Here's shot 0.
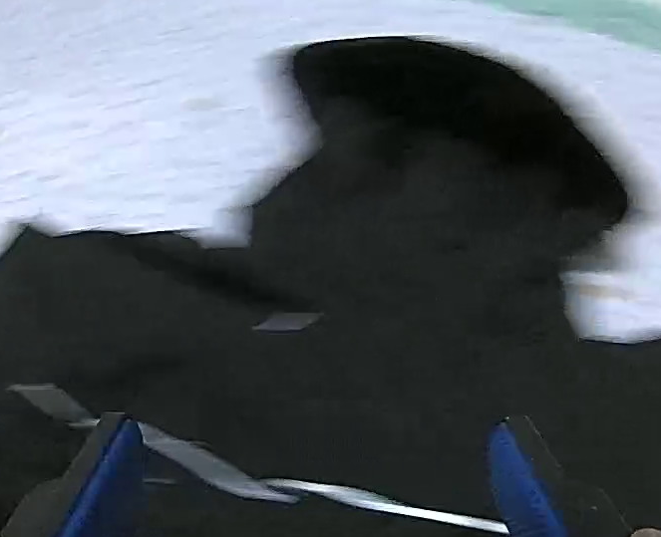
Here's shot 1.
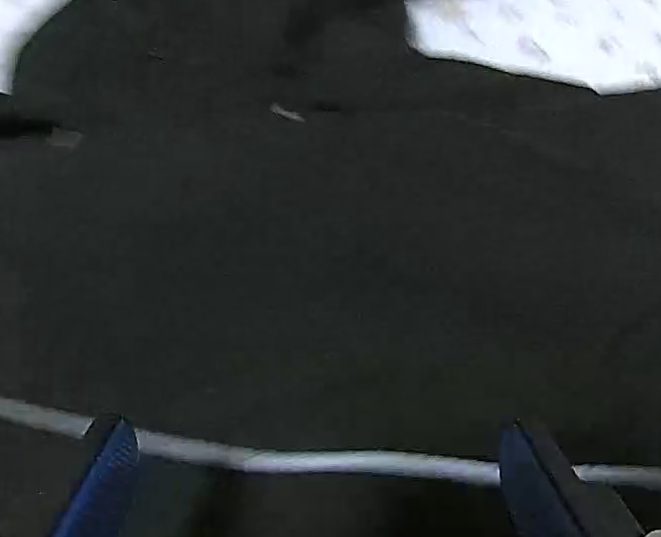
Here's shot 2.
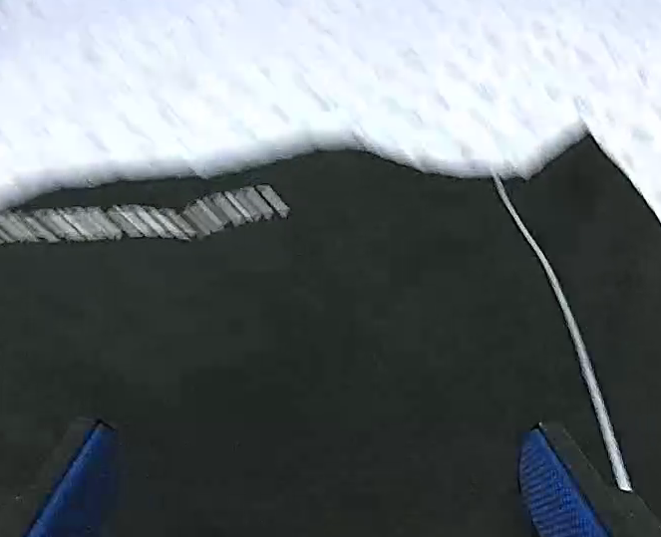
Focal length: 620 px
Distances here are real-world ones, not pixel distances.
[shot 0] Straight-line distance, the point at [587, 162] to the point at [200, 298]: 29.7 cm.
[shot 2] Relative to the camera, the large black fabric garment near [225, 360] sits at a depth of 22.1 cm.
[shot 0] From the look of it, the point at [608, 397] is 29.8 cm from the camera.
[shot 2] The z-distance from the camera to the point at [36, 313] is 24.0 cm.
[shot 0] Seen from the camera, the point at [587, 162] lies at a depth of 43.1 cm.
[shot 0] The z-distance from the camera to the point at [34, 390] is 28.0 cm.
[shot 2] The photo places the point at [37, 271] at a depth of 25.7 cm.
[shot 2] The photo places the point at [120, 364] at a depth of 22.0 cm.
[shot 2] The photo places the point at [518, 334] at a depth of 22.7 cm.
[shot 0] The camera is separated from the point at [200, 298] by 34.8 cm.
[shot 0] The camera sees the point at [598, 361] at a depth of 31.4 cm.
